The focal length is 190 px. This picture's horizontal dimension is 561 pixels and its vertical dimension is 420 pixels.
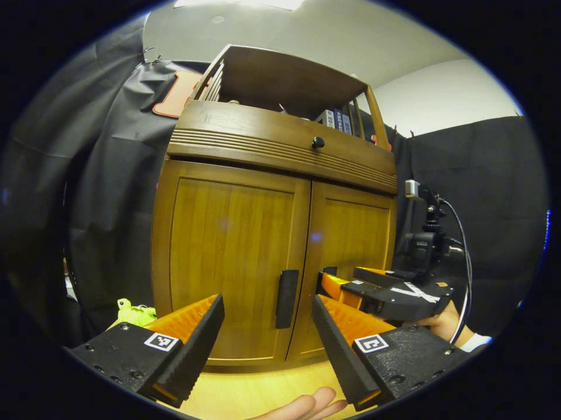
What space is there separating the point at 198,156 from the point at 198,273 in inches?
8.48

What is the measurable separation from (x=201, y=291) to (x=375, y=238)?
38.7 centimetres

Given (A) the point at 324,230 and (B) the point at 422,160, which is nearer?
(A) the point at 324,230

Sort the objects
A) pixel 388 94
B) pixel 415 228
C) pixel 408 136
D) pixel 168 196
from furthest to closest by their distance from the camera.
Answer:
pixel 388 94 → pixel 408 136 → pixel 415 228 → pixel 168 196

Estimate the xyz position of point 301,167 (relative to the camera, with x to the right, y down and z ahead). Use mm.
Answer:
(39, -89, 331)

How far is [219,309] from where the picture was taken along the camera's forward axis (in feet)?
0.42

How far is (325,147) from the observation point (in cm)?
36.0

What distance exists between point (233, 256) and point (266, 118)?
296 mm

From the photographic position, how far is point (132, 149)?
0.45m

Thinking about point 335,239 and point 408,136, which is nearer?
point 335,239

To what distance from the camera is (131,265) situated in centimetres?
46.1

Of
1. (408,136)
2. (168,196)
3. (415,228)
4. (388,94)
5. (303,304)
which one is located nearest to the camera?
(168,196)

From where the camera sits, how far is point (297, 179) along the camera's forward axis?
33.5cm

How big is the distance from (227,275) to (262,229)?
104 millimetres

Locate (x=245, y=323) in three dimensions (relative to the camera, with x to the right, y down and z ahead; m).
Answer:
(-0.061, 0.234, 0.276)

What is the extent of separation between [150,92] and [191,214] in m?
0.72

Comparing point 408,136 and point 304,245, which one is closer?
point 304,245

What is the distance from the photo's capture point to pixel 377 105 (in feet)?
1.77

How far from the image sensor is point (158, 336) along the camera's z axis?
5.8 centimetres

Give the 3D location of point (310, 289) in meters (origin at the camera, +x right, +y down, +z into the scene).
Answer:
(0.059, 0.173, 0.326)

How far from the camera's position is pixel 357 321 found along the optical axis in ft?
0.30

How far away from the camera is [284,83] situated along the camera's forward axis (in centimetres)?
59.6

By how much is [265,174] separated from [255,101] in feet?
2.12
